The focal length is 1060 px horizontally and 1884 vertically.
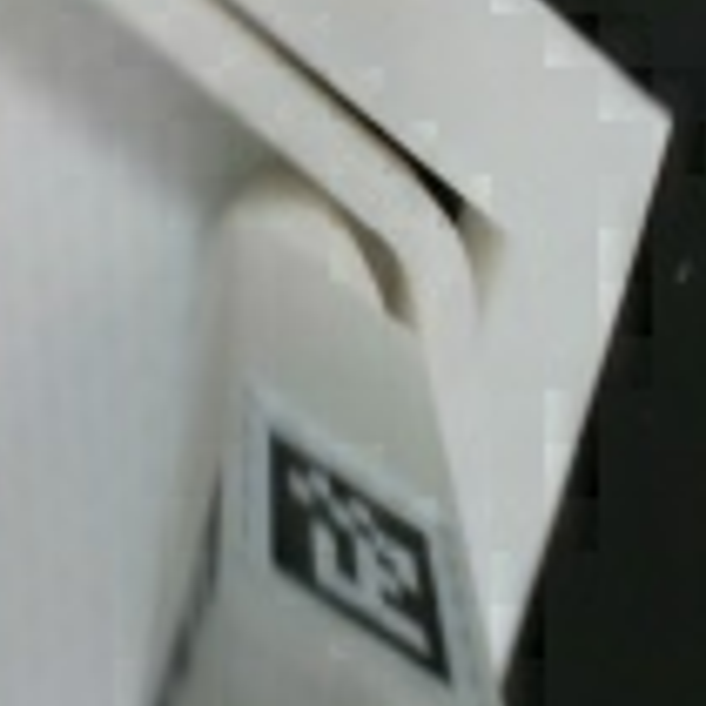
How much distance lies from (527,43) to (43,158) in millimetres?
85

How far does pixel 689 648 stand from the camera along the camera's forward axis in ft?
0.729

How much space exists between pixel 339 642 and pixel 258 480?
16 mm

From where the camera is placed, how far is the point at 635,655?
0.724 ft

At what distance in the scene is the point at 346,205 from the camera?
0.171m

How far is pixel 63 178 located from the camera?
0.620ft

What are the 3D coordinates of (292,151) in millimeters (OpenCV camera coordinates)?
(-9, -18, 167)

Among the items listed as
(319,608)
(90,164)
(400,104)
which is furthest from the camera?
(90,164)

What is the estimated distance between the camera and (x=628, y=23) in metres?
0.202

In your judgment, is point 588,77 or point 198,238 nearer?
point 588,77

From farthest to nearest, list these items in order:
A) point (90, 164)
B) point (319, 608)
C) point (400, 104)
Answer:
point (90, 164) > point (400, 104) > point (319, 608)

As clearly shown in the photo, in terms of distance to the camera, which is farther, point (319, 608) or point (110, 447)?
point (110, 447)

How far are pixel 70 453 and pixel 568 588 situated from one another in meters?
0.100

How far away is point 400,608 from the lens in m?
0.111

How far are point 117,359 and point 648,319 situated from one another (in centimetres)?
10.3

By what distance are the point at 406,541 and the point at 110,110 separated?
0.091 m

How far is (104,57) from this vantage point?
0.614ft

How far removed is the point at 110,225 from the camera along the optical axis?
19.1 centimetres

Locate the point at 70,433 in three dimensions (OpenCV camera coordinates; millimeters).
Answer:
(-52, 8, 195)

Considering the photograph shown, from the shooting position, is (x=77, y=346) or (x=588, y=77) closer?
(x=588, y=77)

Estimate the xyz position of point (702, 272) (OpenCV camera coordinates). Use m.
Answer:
(0.069, -0.009, 0.211)

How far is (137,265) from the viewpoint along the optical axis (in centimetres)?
19.3
